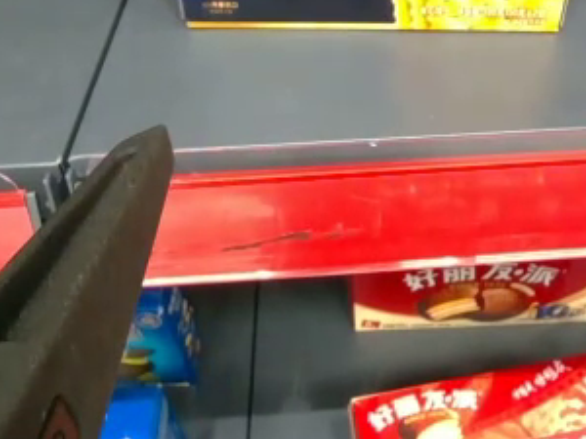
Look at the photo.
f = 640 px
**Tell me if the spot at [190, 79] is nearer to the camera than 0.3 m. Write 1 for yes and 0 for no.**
1

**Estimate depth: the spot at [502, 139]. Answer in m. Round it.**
0.21

